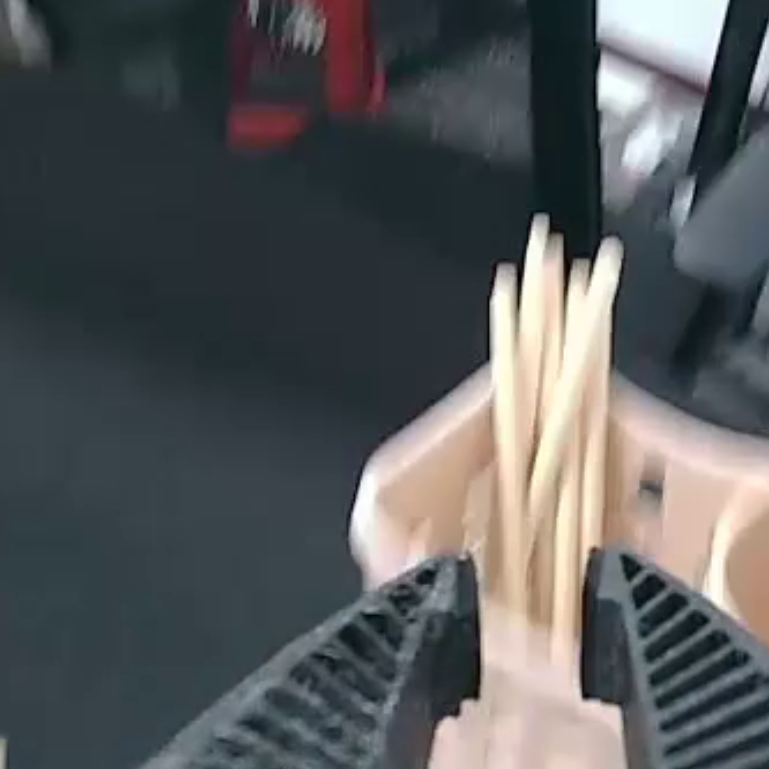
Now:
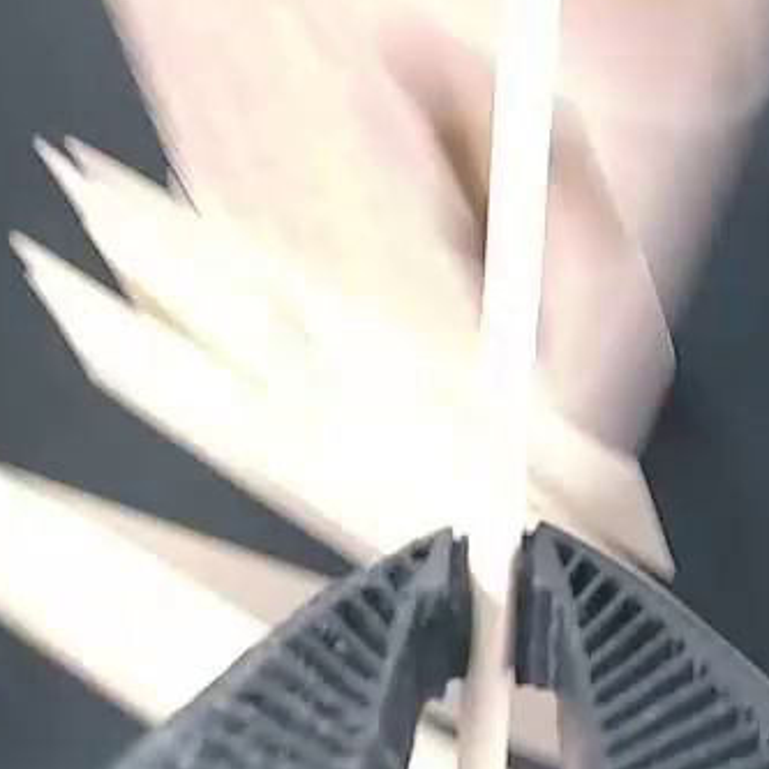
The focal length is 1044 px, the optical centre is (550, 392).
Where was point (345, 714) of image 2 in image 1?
on the gripper
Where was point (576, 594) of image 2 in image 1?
on the gripper
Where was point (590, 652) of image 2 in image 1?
on the gripper
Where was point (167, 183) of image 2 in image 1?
hidden
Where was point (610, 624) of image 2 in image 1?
on the gripper
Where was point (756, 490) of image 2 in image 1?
out of view
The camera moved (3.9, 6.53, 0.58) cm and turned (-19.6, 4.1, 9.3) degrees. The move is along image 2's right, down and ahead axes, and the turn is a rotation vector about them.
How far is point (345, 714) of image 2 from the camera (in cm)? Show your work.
Match in image 1: it moves with the camera, so can't triangulate
Depth by eye ≈ 9.6 cm
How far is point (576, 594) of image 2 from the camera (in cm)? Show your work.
Match in image 1: it moves with the camera, so can't triangulate
Depth by eye ≈ 12.0 cm
